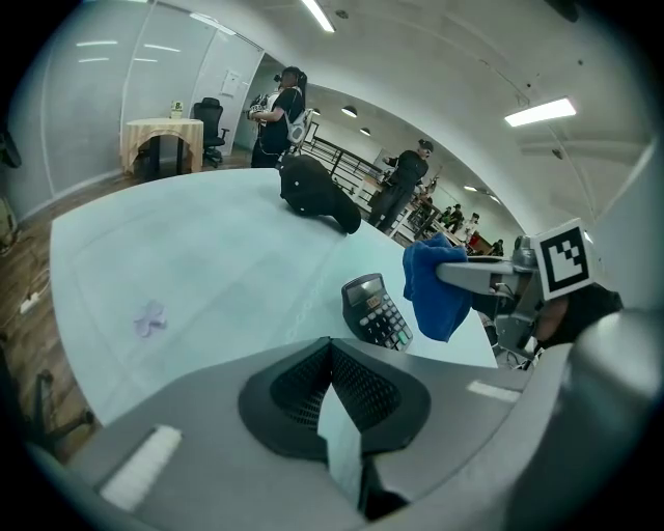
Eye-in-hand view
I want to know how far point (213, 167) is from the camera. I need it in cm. 198.0
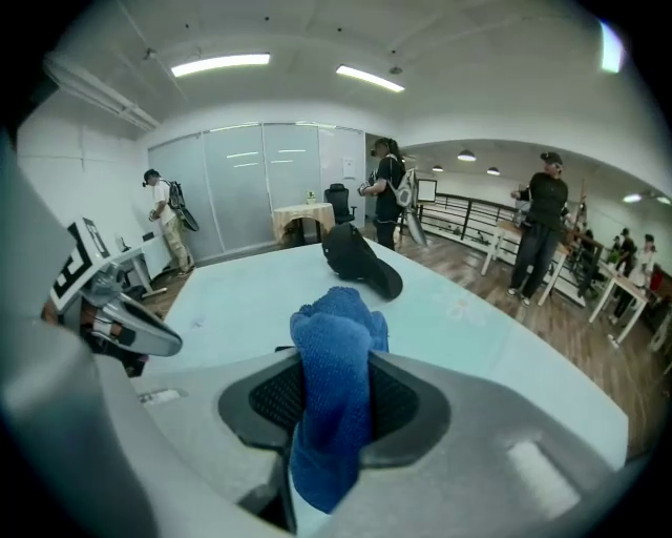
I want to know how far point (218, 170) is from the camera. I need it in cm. 205.9
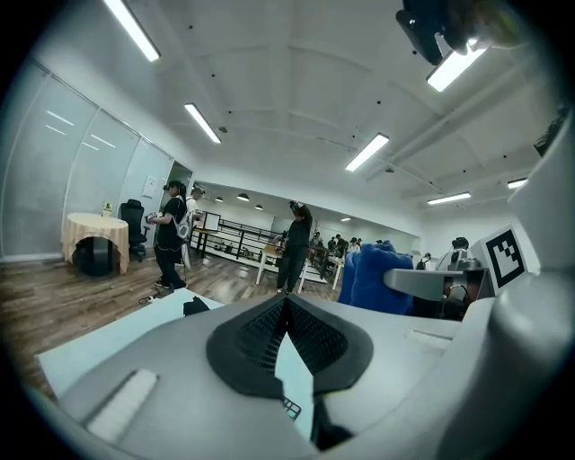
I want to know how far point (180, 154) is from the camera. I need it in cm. 275.6
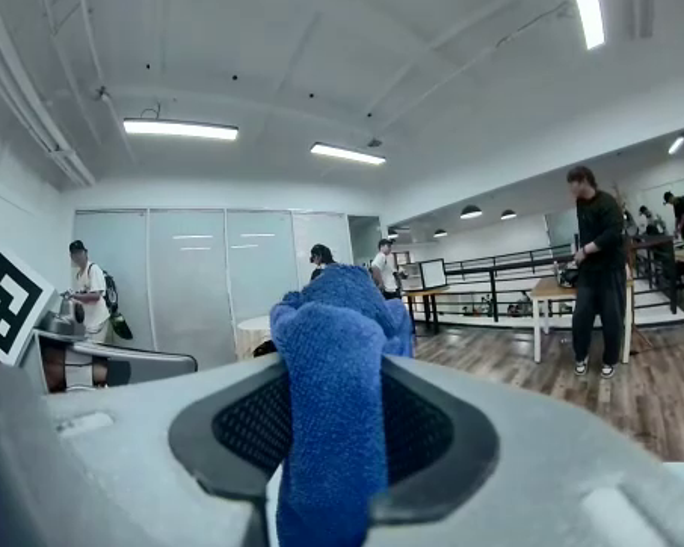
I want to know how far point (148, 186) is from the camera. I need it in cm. 237.5
